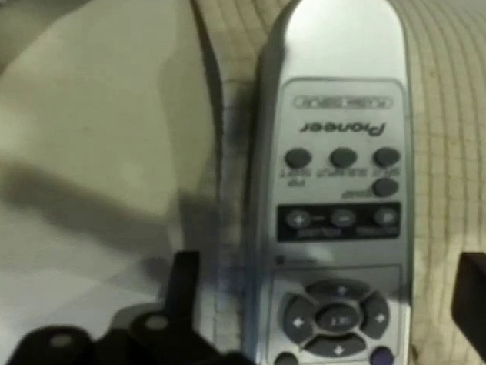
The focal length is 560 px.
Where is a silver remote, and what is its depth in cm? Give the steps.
Pixel: (327, 315)
Edge pixels: (251, 190), (413, 193)
Span in the image = √((413 - 251)² + (193 - 190)²) = 162 px
Physical span ≈ 4.5 cm
Distance = focal length × physical span / span in the image = 560 × 4.5 / 162 = 15.6 cm
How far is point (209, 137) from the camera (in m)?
0.171
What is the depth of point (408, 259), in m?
0.160
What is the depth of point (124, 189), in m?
0.166
